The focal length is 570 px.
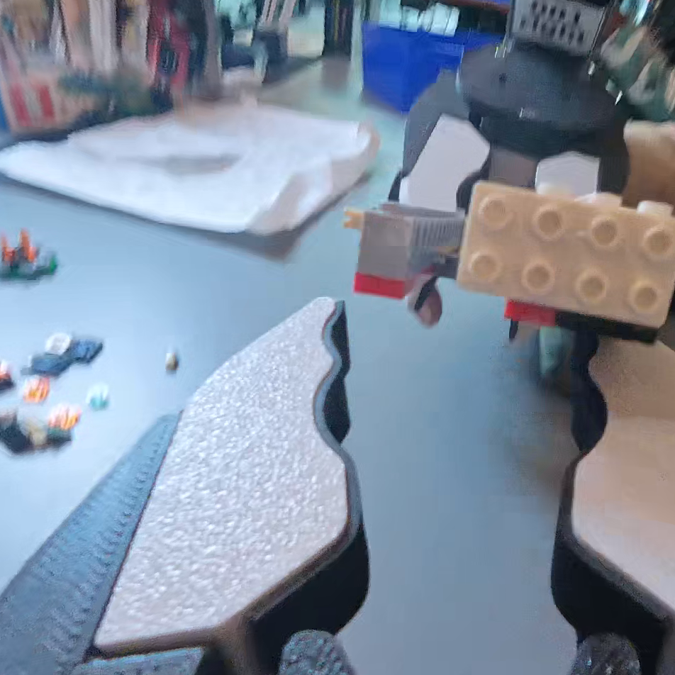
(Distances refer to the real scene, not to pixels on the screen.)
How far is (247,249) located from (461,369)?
17.6 centimetres

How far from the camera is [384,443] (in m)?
0.263

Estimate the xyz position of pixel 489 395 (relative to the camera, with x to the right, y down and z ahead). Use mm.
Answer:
(82, 31, 291)

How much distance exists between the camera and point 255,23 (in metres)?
1.016

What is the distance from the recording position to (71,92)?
1.825 ft

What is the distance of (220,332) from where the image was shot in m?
0.327

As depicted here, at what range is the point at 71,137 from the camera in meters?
0.558

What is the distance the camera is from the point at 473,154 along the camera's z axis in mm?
234

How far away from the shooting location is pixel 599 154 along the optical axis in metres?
0.231

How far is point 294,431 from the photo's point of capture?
91 mm

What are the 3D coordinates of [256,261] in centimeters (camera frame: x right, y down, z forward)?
(-4.7, -4.9, 39.3)

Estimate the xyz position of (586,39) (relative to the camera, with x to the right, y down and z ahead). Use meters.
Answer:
(0.113, -0.136, 0.242)

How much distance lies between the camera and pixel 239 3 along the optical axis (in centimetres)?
423.7
